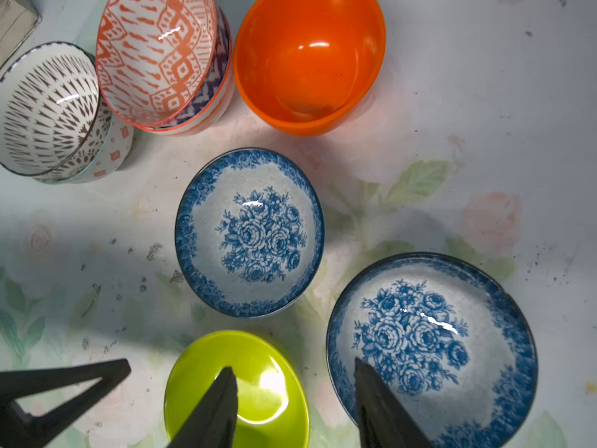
> What is the Euclidean distance from the gripper fingertips to the top orange-and-white patterned bowl seen at (155, 36) in m? Format: JSON
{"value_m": 0.280}
> Before approaching the plain orange bowl seen at (309, 52), how far must I move horizontally and vertically to be lined up in m? Format: JSON Use signs: + is left and down.
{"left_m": -0.016, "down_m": -0.122}
> Along the approach vector, what's the offset from the TCP to the plain orange bowl seen at (309, 52) in m? Format: JSON
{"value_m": 0.207}
